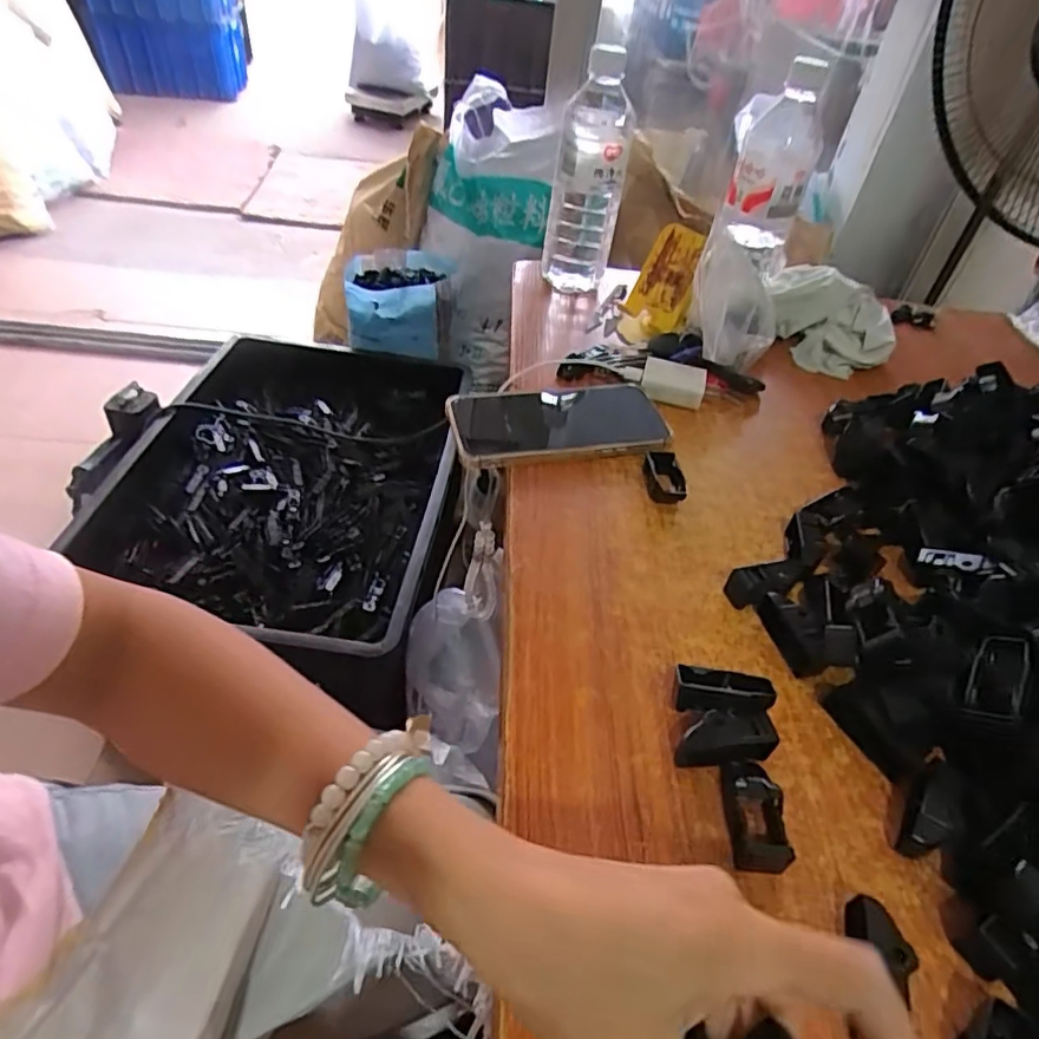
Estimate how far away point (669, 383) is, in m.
0.555
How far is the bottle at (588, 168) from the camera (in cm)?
64.5
